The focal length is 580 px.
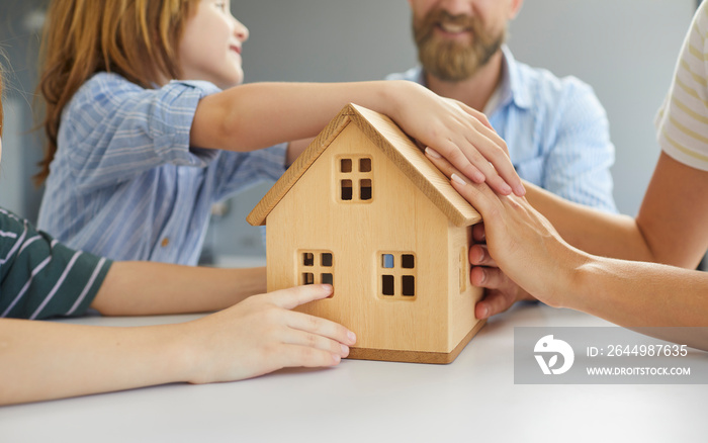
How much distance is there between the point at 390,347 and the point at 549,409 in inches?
7.9

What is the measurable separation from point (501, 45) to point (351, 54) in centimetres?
146

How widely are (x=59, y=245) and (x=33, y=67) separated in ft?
8.07

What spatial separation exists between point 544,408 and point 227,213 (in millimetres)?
3054

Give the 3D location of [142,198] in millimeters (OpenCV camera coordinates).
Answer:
(-446, -48, 1228)

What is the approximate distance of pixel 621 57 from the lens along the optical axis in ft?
8.81

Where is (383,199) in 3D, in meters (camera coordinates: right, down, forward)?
(0.03, -0.02, 0.66)

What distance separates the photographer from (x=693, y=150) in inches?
37.2

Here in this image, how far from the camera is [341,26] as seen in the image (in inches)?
126

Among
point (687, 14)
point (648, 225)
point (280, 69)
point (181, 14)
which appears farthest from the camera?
point (280, 69)

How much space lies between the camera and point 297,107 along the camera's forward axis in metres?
0.80

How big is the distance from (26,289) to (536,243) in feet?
2.37

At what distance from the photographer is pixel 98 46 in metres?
1.24

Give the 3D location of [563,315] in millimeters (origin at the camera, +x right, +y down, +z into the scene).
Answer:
(320, 142, 889)

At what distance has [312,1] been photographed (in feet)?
10.8

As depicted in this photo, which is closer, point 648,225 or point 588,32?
point 648,225

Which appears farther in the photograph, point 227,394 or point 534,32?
point 534,32

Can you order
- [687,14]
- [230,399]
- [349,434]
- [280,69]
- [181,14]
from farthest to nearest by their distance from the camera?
[280,69]
[687,14]
[181,14]
[230,399]
[349,434]

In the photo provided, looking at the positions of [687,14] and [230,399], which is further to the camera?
[687,14]

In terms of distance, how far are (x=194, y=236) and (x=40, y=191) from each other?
2.15 metres

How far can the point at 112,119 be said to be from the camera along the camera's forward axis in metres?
1.02

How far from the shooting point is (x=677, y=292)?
637 millimetres

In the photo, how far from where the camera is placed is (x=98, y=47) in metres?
1.24
